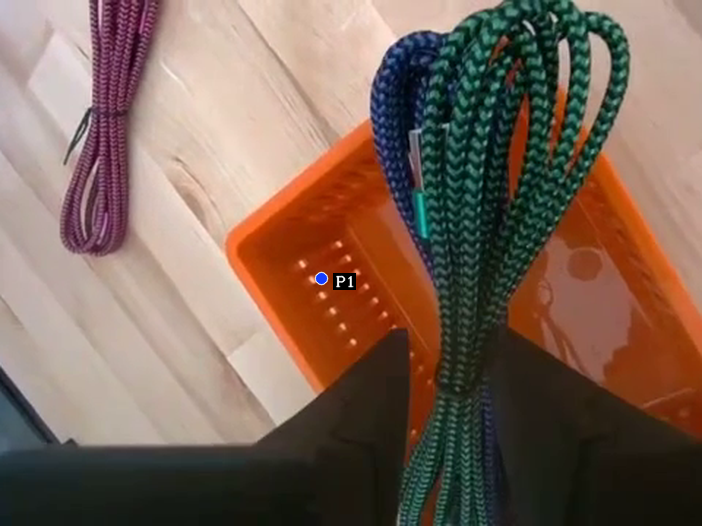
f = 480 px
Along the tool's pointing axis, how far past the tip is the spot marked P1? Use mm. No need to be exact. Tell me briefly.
Still 71 mm.
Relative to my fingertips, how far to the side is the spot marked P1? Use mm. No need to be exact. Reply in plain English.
43 mm left to line up with the spot marked P1.
